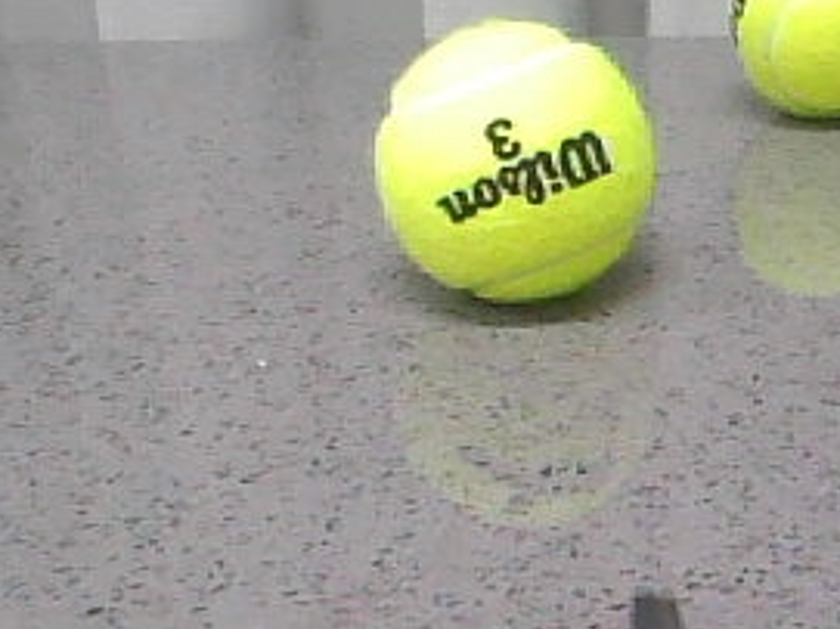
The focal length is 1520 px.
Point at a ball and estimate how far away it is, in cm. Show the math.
Location: (512, 150)
Edges: (471, 294), (558, 32)
Size in pixels = √((558 - 471)² + (294 - 32)²) = 276 px
Real size ≈ 6.8 cm
Depth = focal length · real size / size in pixels = 1520 · 6.8 / 276 = 37.4 cm
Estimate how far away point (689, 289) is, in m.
0.401
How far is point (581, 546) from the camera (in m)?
0.289
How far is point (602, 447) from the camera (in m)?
0.324
